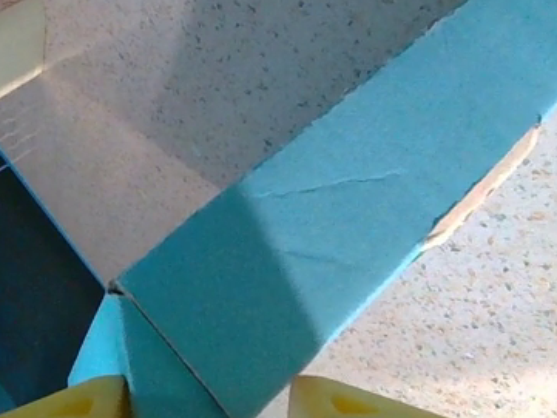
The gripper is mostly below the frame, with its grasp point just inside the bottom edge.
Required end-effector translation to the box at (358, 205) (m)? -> Right by 0.025 meters, up by 0.023 meters, forward by 0.022 meters
